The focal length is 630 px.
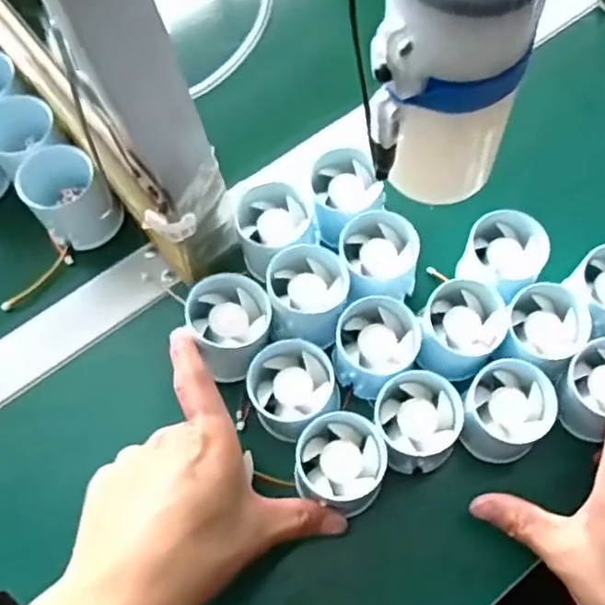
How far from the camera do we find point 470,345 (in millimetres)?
380

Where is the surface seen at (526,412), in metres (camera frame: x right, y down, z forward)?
(0.138, 0.068, 0.367)

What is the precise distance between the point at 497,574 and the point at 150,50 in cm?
34.6

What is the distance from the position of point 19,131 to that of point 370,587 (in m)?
0.404

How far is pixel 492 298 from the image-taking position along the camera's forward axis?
0.386 m

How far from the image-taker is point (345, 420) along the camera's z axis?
366 mm

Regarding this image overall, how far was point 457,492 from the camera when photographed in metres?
0.387

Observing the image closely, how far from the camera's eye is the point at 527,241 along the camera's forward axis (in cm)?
41.2

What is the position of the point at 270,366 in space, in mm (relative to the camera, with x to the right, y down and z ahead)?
(-18, 41, 394)

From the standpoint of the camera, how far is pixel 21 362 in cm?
50.0

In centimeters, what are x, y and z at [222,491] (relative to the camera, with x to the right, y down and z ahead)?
(-3.9, 9.6, 31.8)

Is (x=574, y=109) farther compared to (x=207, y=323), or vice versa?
(x=574, y=109)

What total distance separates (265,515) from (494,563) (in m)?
0.148

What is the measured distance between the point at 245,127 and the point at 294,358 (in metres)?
0.367

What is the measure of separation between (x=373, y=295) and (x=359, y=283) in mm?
12

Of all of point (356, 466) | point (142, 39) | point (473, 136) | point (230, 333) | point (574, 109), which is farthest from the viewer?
point (574, 109)

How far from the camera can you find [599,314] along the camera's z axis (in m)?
0.381

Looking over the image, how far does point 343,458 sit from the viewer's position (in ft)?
1.191

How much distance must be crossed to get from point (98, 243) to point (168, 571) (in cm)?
26.9

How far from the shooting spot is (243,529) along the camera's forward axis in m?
0.323

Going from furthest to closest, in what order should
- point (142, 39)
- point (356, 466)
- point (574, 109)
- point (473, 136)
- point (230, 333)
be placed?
point (574, 109) → point (230, 333) → point (356, 466) → point (142, 39) → point (473, 136)

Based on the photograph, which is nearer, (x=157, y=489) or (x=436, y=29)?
(x=436, y=29)

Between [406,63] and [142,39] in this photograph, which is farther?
[142,39]
